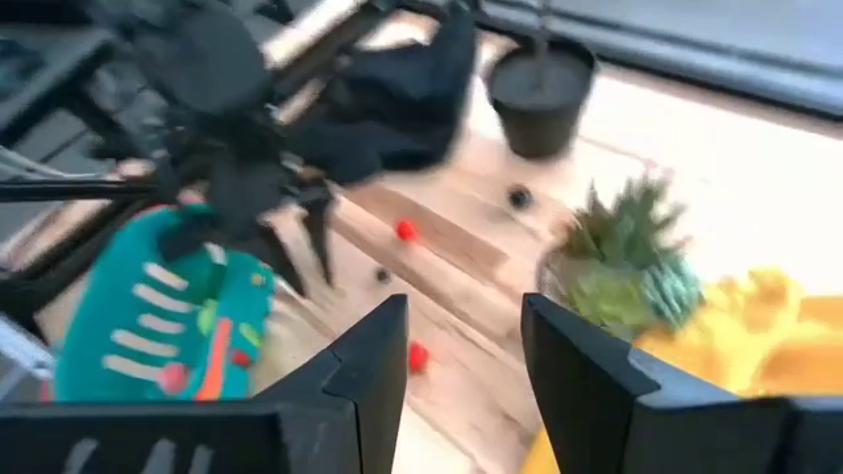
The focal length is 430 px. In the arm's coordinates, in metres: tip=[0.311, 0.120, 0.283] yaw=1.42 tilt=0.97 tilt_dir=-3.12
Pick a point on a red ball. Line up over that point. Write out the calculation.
Red ball: pixel (419, 354)
Where the gripper would land: (531, 451)
Gap right in the picture ~ -0.093 m
Gap up in the picture ~ 0.084 m
Picture right, in the arm's axes = (cos(yaw), sin(yaw)) = (cos(1.42), sin(1.42)) = (0.150, 0.989)
Picture up, in the arm's axes = (-sin(yaw), cos(yaw)) = (-0.989, 0.150)
Move = gap right * picture right + gap up * picture up = -0.093 * (0.150, 0.989) + 0.084 * (-0.989, 0.150) = (-0.097, -0.079) m
Goal = tip + move = (0.311, 0.120) + (-0.097, -0.079) = (0.214, 0.041) m
Distance to move = sqrt((-0.097)**2 + (-0.079)**2) = 0.125 m
Lined up before the move (within 0.02 m)? 0.125 >= 0.02, so no
